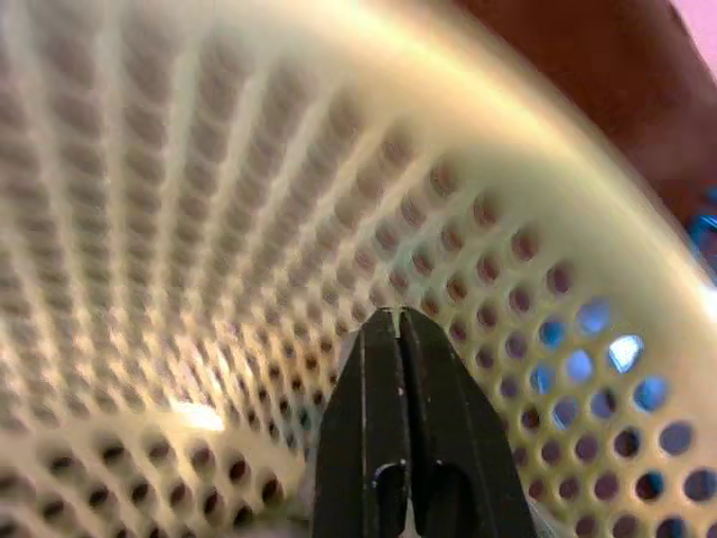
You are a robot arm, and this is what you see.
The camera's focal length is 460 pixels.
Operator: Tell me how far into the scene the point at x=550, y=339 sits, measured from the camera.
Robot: 13.8 cm
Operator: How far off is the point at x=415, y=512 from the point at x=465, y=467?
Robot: 2.1 cm
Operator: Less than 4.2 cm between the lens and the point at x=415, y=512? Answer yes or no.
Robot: no
